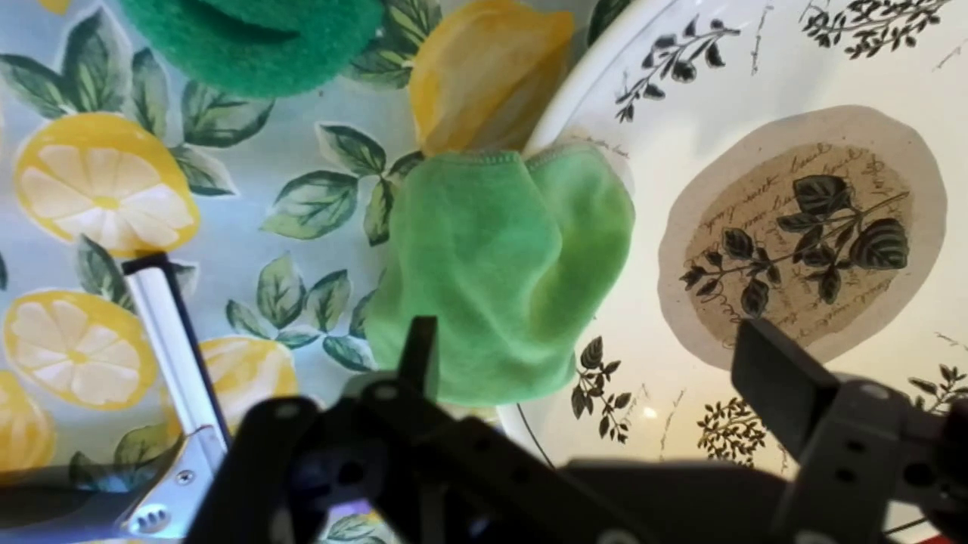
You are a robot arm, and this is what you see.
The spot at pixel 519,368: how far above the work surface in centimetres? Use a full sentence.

Relative to the work surface, the height of the spot at pixel 519,368 is 9.0 cm.

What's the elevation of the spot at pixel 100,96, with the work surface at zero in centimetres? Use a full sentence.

The spot at pixel 100,96 is 0.0 cm above the work surface.

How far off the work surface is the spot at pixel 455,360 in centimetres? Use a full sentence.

Measured up from the work surface, the spot at pixel 455,360 is at 8.0 cm.

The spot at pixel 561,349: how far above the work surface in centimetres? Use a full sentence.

The spot at pixel 561,349 is 8.9 cm above the work surface.

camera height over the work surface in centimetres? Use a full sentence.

The lens's height over the work surface is 26.5 cm.

